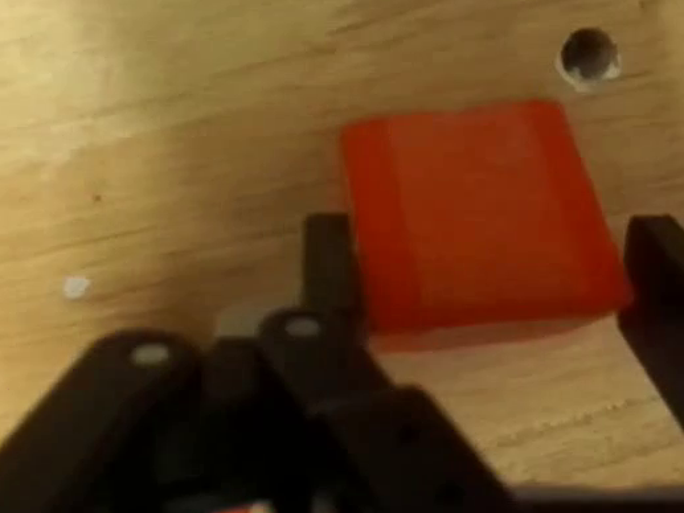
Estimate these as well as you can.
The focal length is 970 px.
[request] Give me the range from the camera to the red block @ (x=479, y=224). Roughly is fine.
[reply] In this image, the depth of the red block @ (x=479, y=224) is roughly 15cm.
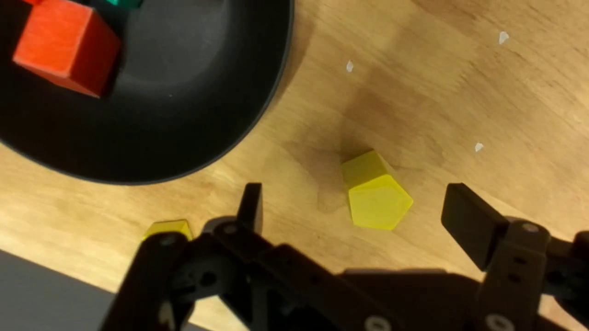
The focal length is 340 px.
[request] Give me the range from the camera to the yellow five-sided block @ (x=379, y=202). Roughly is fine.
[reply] In this image, the depth of the yellow five-sided block @ (x=379, y=202) is roughly 20cm.
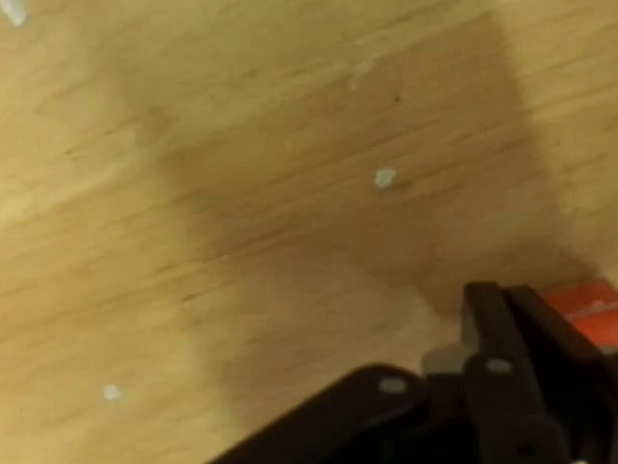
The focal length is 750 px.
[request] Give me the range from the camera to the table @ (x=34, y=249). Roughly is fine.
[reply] In this image, the depth of the table @ (x=34, y=249) is roughly 17cm.
